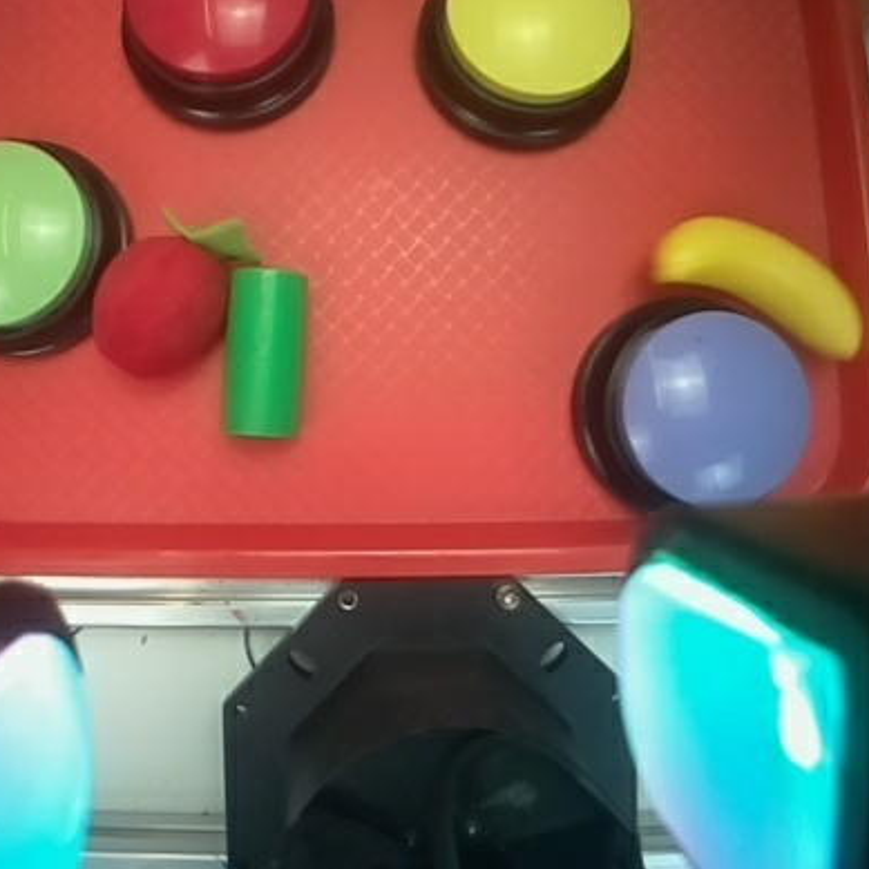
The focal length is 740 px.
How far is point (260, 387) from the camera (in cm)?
26.6
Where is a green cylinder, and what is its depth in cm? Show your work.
Location: (264, 351)
Opposite edges: (259, 439), (271, 268)
Apparent size = √((271 − 259)² + (439 − 268)²) = 171 px
Actual size ≈ 6.2 cm
Depth = focal length × actual size / apparent size = 740 × 6.2 / 171 = 26.8 cm
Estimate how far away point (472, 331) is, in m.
0.295
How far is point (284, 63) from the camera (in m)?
0.279
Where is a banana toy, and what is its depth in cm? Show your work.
Location: (762, 275)
Opposite edges: (663, 235), (864, 323)
Apparent size = √((864 − 663)² + (323 − 235)²) = 219 px
Actual size ≈ 8.9 cm
Depth = focal length × actual size / apparent size = 740 × 8.9 / 219 = 30.1 cm
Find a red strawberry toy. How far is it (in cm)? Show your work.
Location: (157, 304)
Opposite edges: (160, 235), (160, 376)
Apparent size = 376 − 235 = 141 px
Actual size ≈ 5.0 cm
Depth = focal length × actual size / apparent size = 740 × 5.0 / 141 = 26.2 cm
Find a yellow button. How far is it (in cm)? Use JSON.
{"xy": [535, 16], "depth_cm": 27.4}
